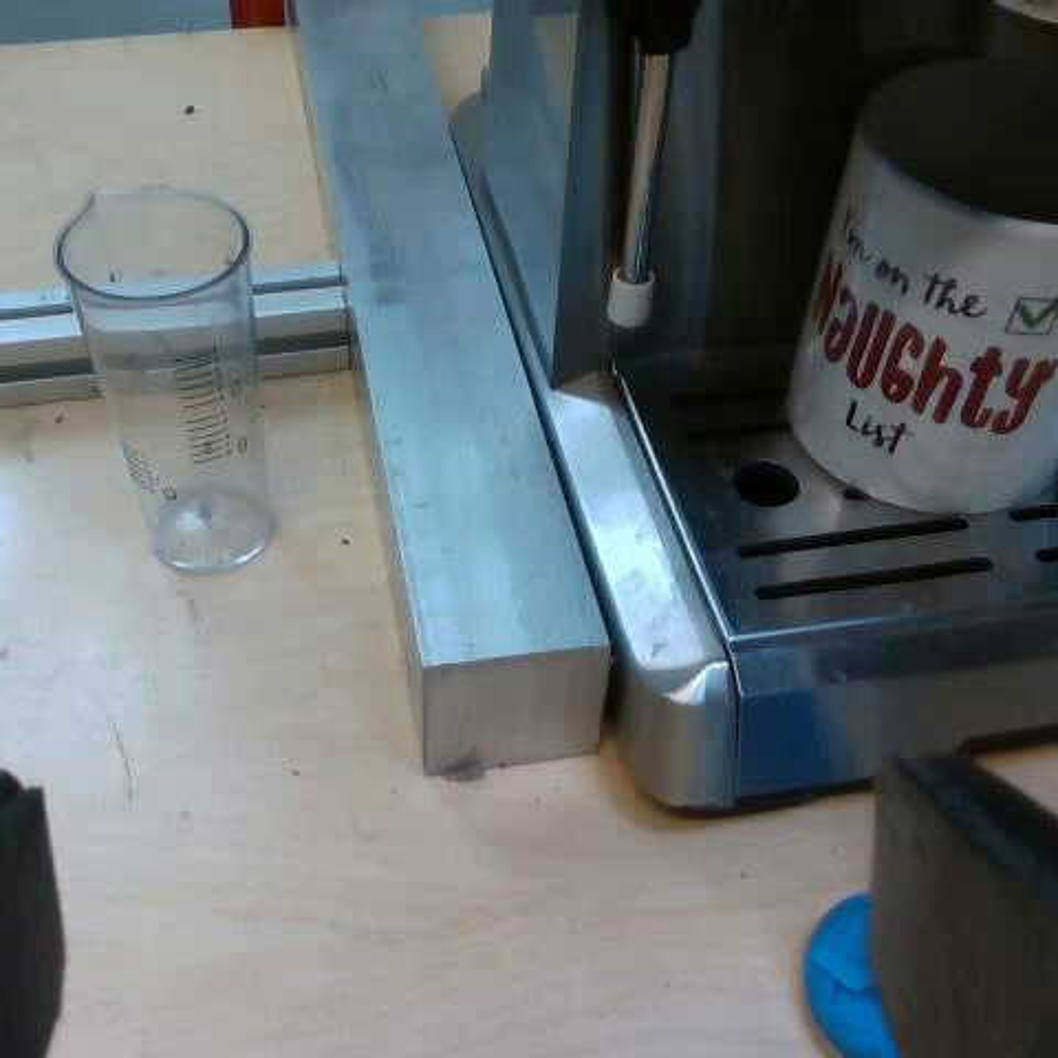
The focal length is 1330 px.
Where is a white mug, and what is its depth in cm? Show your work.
Pixel: (966, 331)
Edge pixels: (917, 511), (1035, 61)
Size in the image = sqrt((1035 - 917)^2 + (511 - 61)^2) = 465 px
Physical size: about 12.0 cm
Depth = focal length * physical size / size in the image = 1330 * 12.0 / 465 = 34.3 cm
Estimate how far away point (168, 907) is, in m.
0.358
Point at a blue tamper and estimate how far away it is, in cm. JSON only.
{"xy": [854, 979], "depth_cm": 32.7}
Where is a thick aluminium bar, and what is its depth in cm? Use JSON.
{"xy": [446, 419], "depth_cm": 41.2}
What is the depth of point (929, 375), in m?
0.344
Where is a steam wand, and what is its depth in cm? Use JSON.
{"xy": [640, 188], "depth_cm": 36.6}
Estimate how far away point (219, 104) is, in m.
0.641
